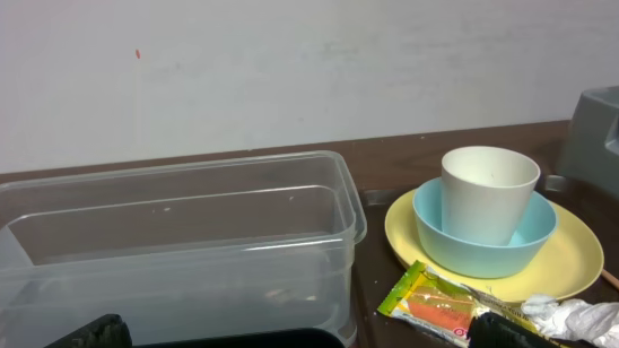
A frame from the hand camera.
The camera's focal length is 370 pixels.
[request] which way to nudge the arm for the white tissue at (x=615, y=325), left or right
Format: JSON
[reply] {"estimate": "right"}
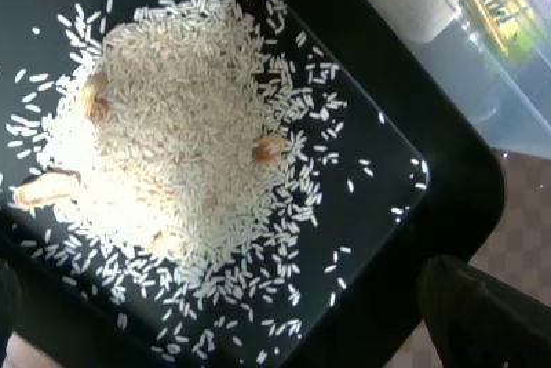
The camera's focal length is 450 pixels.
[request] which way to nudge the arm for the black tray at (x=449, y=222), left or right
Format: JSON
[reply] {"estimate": "right"}
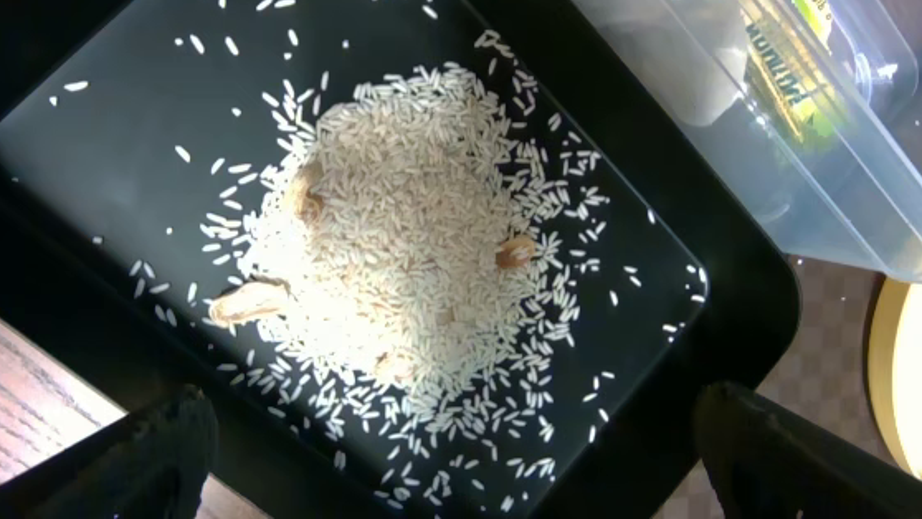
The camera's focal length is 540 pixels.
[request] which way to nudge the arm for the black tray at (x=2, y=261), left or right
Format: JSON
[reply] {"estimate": "left"}
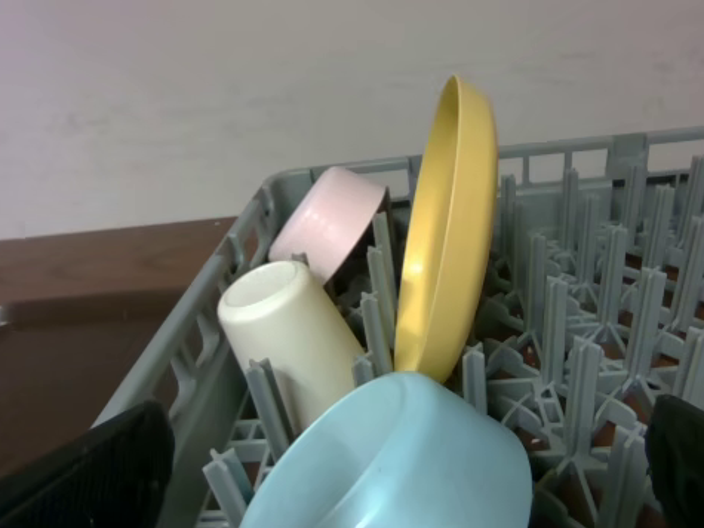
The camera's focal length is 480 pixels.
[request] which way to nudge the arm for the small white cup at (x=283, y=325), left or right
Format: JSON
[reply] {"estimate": "left"}
